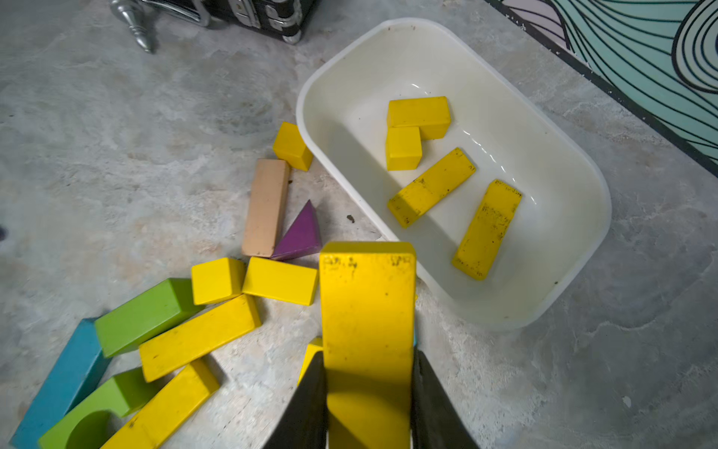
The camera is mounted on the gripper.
the yellow bar @ <477, 251> physical width (mm) ... 32
the yellow bar @ <477, 251> length estimate (mm) ... 94
